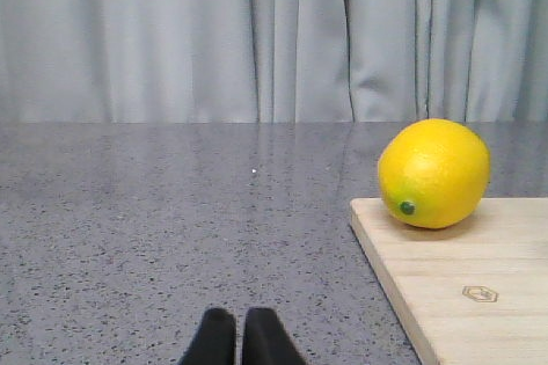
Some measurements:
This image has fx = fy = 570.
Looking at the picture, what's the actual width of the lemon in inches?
About 2.7 inches.

